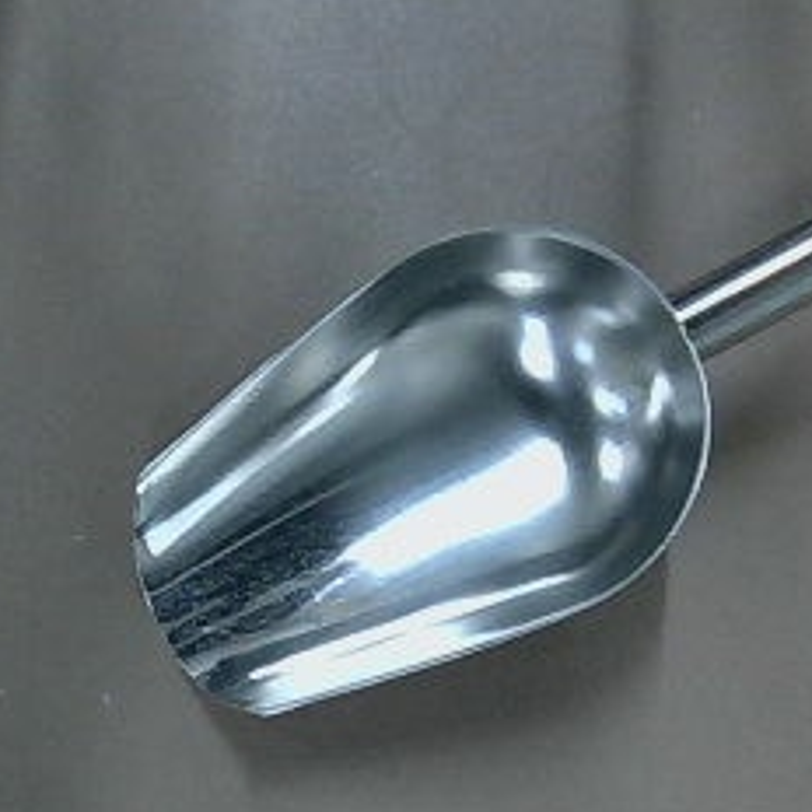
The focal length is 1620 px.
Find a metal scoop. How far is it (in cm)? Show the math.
Position in the image: (435, 516)
Endpoints: (533, 231), (663, 556)
Size in pixels = √((663 − 533)² + (556 − 231)²) = 350 px
True size ≈ 8.5 cm
Depth = focal length × true size / size in pixels = 1620 × 8.5 / 350 = 39.3 cm
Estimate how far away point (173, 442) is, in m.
0.43
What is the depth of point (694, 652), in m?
0.42
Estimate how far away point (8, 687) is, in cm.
41.8
